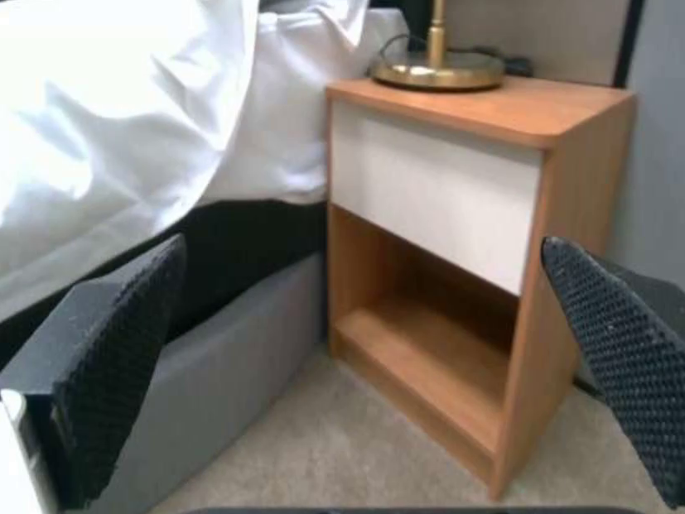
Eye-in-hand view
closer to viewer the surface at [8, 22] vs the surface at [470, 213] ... The surface at [8, 22].
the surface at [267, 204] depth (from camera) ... 68.3 cm.
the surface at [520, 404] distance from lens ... 58.1 cm.
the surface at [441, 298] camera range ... 92.4 cm.
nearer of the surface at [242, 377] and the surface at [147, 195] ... The surface at [147, 195].
